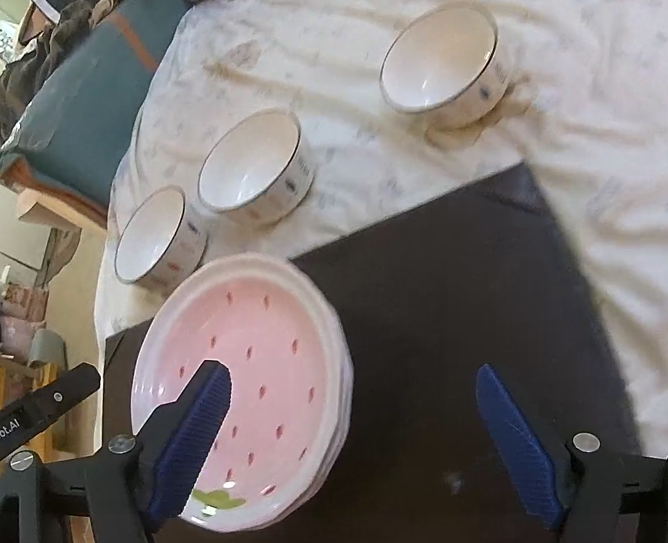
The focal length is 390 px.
[request] Estimate depth: the surface at 454,518. I need it in cm.
[reply] 18.0 cm
[request] Let me know the depth of the surface at 124,192. I need it in cm.
[reply] 52.4 cm
[request] Find the depth of the surface at 320,283. I need it in cm.
[reply] 29.9 cm
